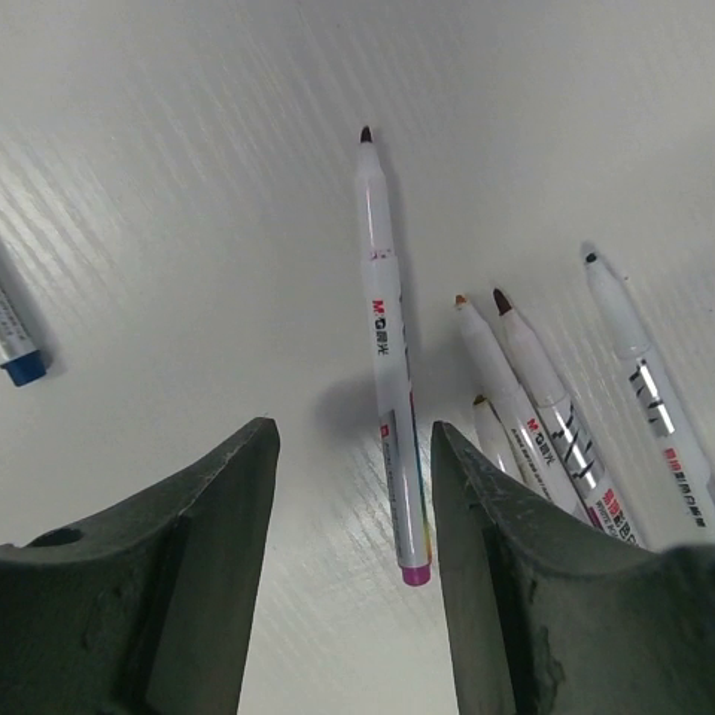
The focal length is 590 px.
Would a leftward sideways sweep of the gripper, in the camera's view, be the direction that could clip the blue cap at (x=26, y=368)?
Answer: yes
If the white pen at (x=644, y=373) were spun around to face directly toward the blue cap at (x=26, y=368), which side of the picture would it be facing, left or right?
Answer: left
